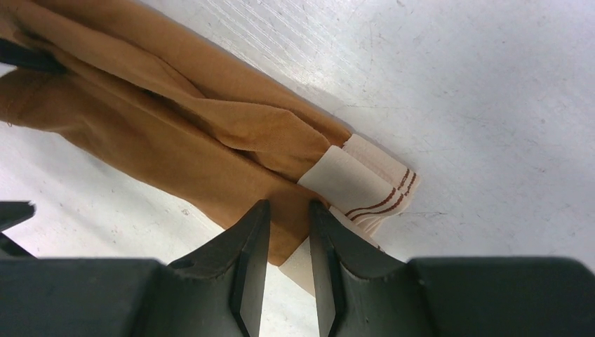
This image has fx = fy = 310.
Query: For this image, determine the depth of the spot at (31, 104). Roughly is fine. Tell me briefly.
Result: 17 cm or so.
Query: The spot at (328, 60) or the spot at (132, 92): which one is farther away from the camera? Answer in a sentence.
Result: I'd go with the spot at (132, 92).
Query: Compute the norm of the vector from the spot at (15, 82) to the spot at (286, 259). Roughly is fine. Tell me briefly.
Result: Best guess: 17 cm.
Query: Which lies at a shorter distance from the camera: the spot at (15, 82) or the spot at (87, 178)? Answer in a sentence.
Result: The spot at (15, 82) is closest.
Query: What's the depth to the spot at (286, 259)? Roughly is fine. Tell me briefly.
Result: Maybe 16 cm.
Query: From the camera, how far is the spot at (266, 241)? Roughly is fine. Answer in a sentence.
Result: The spot at (266, 241) sits about 13 cm away.
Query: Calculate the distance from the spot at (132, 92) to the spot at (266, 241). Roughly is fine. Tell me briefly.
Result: About 10 cm.
